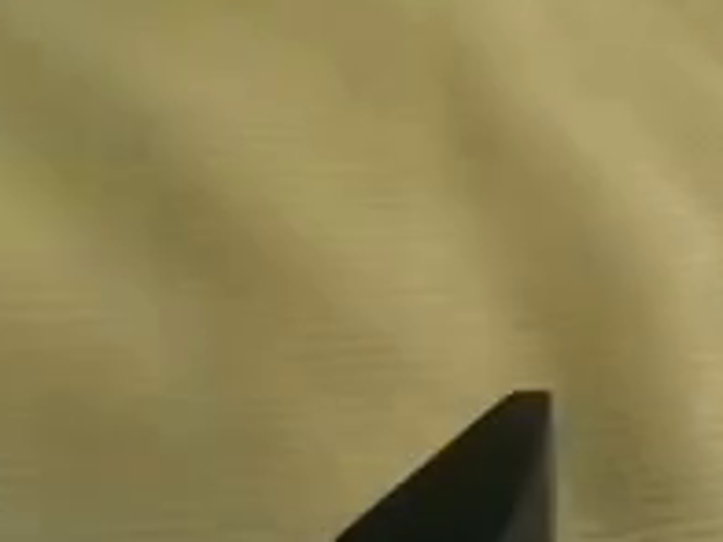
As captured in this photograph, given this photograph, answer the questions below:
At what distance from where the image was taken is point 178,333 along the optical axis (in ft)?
0.459

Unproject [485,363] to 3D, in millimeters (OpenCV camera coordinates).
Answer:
(15, 11, 142)

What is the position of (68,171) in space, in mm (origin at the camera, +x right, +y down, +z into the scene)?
(-32, -11, 143)

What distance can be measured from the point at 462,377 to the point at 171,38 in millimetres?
53

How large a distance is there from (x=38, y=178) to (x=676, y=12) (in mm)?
82

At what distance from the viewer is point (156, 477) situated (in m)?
0.136

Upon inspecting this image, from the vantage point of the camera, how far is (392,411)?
140mm

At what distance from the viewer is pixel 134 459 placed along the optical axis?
0.136 meters

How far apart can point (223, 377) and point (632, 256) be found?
0.051m

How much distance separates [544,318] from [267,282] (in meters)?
0.033

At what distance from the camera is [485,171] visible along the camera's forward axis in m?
0.147

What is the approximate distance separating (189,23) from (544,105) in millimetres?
44

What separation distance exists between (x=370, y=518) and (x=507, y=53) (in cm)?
8.6

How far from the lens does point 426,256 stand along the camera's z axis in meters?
0.144

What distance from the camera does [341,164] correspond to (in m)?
0.146

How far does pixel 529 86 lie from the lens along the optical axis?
0.150m

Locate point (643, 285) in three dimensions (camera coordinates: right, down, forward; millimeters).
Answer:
(35, 2, 146)

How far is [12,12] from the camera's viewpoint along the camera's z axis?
0.146m
